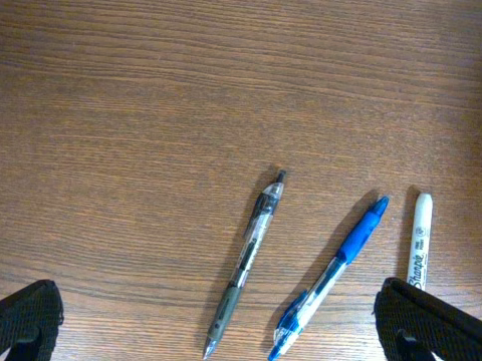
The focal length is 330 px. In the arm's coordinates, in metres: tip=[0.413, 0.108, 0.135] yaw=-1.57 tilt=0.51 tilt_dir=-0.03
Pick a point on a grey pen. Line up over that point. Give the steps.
Grey pen: pixel (268, 199)
Spot straight below the gripper: (218, 239)
Offset right in the image ≈ 0.035 m
Offset up in the image ≈ 0.029 m
Image right, in the arm's axes = (cos(yaw), sin(yaw)) = (cos(-1.57), sin(-1.57)) = (0.001, -1.000)
Image up, in the arm's axes = (-sin(yaw), cos(yaw)) = (1.000, 0.001)
Move = offset right · image right + offset up · image up = 0.035 · (0.001, -1.000) + 0.029 · (1.000, 0.001) = (0.029, -0.035) m
Goal = tip + move = (0.413, 0.108) + (0.029, -0.035) = (0.442, 0.073) m
Length of the move = √(0.029² + (-0.035)²) = 0.045 m
Lined up already (within 0.02 m)? 0.045 ≥ 0.02, so no
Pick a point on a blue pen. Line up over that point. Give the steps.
Blue pen: pixel (297, 315)
Spot straight below the gripper: (218, 239)
Offset right in the image ≈ 0.056 m
Offset up in the image ≈ -0.054 m
Image right, in the arm's axes = (cos(yaw), sin(yaw)) = (cos(-1.57), sin(-1.57)) = (0.001, -1.000)
Image up, in the arm's axes = (-sin(yaw), cos(yaw)) = (1.000, 0.001)
Move = offset right · image right + offset up · image up = 0.056 · (0.001, -1.000) + (-0.054) · (1.000, 0.001) = (-0.054, -0.056) m
Goal = tip + move = (0.413, 0.108) + (-0.054, -0.056) = (0.359, 0.052) m
Length of the move = √((-0.054)² + (-0.056)²) = 0.078 m
Lined up already (within 0.02 m)? 0.078 ≥ 0.02, so no
